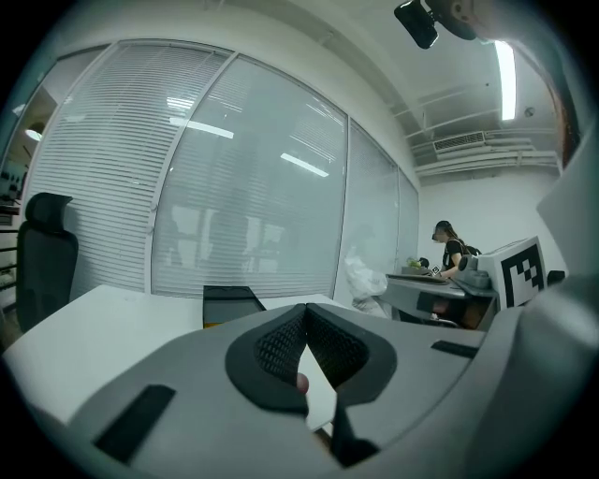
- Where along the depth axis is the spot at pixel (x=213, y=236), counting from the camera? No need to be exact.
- approx. 577 mm
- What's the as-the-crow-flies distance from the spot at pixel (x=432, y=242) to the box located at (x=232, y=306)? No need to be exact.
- approx. 2997 mm
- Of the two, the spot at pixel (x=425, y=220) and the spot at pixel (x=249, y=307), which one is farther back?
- the spot at pixel (x=425, y=220)
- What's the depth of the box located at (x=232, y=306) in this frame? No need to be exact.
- approx. 435 mm
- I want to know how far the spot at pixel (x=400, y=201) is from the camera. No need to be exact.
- approx. 1591 mm
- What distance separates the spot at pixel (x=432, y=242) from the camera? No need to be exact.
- approx. 1974 mm
